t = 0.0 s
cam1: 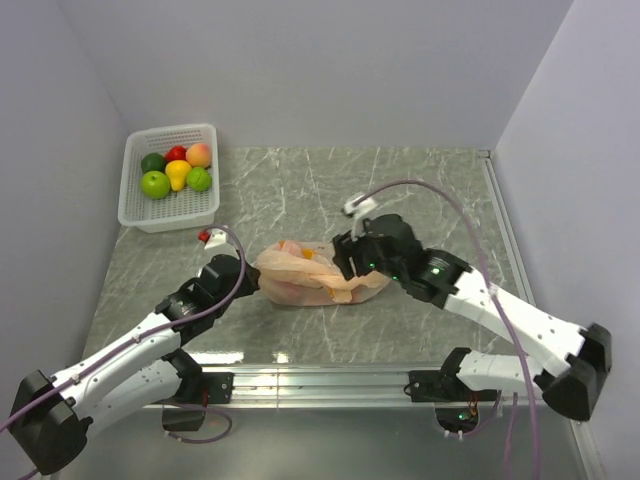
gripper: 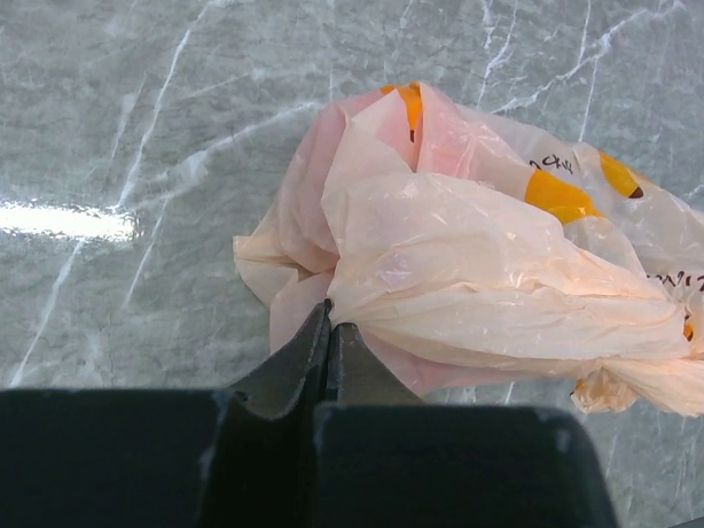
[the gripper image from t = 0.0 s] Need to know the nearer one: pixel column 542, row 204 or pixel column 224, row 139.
pixel column 542, row 204
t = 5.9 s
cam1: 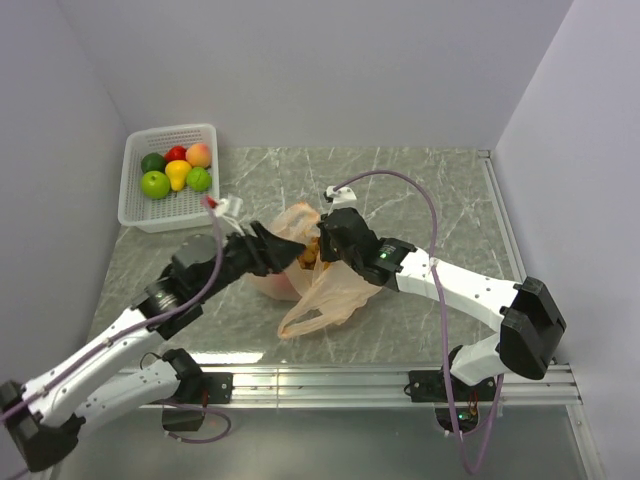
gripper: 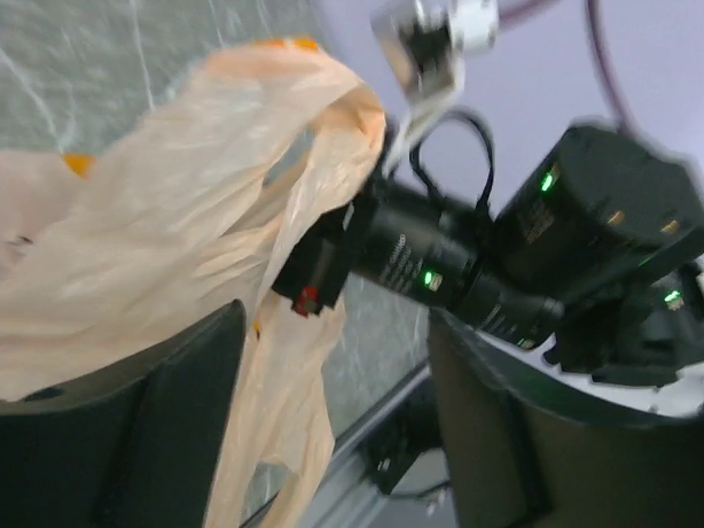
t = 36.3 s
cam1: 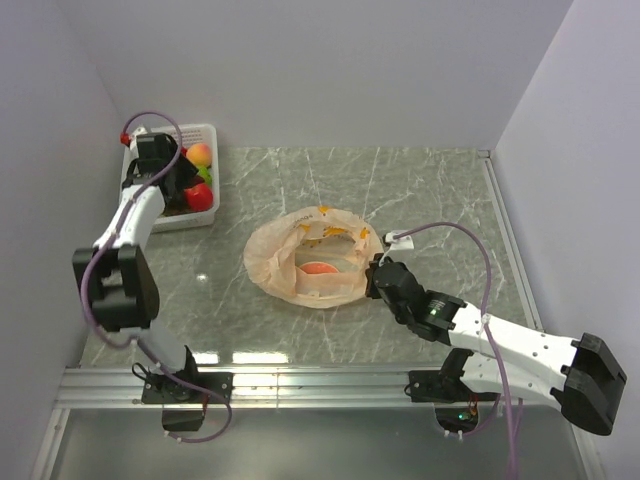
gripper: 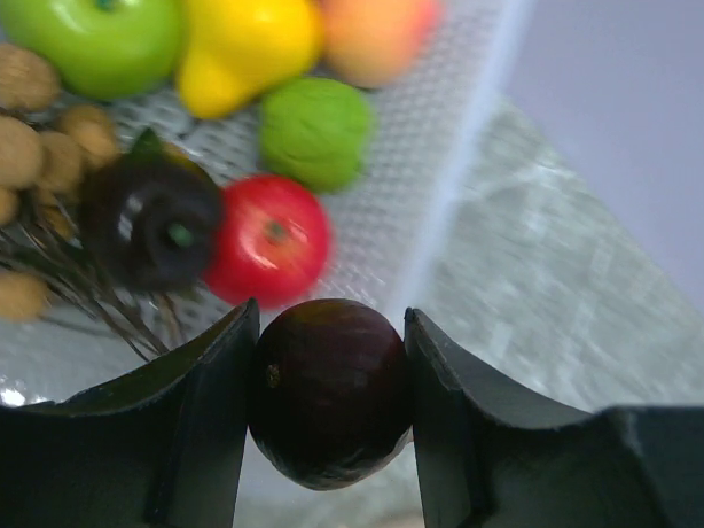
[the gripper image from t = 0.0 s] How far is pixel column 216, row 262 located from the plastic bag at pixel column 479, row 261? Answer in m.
0.149
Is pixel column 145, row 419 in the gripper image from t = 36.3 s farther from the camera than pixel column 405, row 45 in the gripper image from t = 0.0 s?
no
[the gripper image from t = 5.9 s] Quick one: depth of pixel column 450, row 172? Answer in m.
0.790
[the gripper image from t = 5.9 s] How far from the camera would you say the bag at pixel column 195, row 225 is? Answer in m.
0.180
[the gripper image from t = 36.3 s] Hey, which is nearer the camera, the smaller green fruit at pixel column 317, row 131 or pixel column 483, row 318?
smaller green fruit at pixel column 317, row 131
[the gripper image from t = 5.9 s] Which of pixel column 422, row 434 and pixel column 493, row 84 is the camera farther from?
pixel column 493, row 84
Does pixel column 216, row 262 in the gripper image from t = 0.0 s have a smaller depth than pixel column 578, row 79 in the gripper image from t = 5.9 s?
yes
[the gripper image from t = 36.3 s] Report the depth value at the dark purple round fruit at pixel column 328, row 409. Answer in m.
0.111
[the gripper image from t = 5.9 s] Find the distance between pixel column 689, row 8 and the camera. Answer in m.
0.560
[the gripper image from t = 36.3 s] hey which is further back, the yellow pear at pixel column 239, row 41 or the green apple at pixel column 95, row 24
yellow pear
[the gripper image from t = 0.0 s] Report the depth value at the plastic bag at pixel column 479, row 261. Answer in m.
0.145
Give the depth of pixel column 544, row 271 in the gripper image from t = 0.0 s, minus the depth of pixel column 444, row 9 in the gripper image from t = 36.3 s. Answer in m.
-0.127
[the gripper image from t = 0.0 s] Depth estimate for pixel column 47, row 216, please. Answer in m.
0.209
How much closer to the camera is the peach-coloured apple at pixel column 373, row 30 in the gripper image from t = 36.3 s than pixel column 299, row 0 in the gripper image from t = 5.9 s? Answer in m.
0.518
